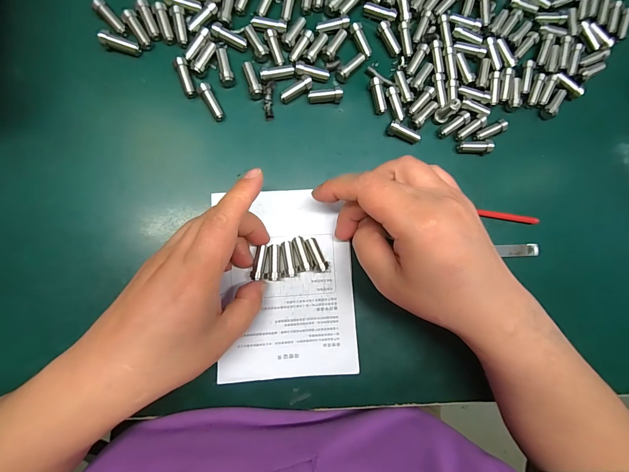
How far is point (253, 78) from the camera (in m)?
0.237
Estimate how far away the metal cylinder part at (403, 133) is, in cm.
25.4
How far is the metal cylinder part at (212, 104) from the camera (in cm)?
23.7
